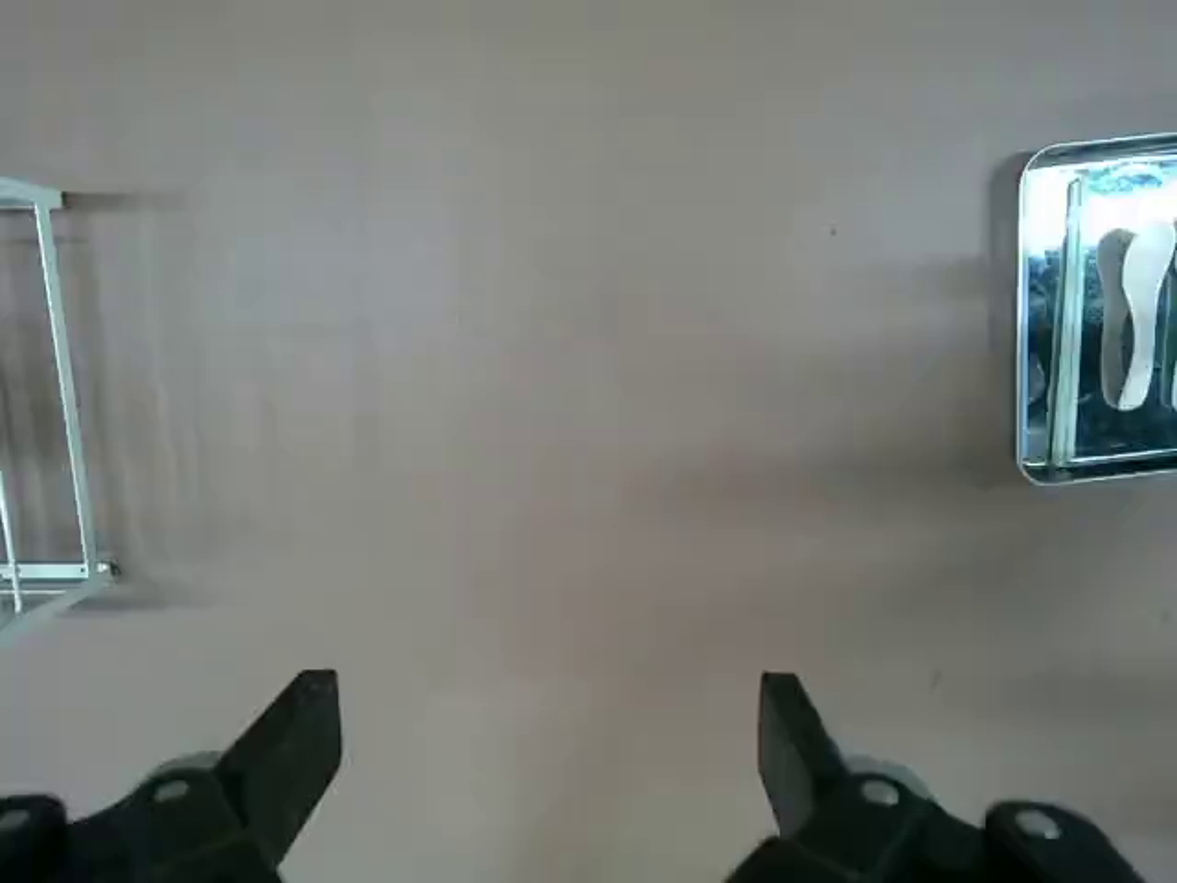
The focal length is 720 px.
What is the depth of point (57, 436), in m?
0.57
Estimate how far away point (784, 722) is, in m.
0.12
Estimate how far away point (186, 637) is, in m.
0.61
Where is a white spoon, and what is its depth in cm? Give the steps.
Location: (1133, 265)
Edge pixels: (1136, 234), (1136, 407)
Span in the image = 407 - 234 = 173 px
Real span: about 13.7 cm
Distance = focal length * real span / span in the image = 720 * 13.7 / 173 = 57.0 cm
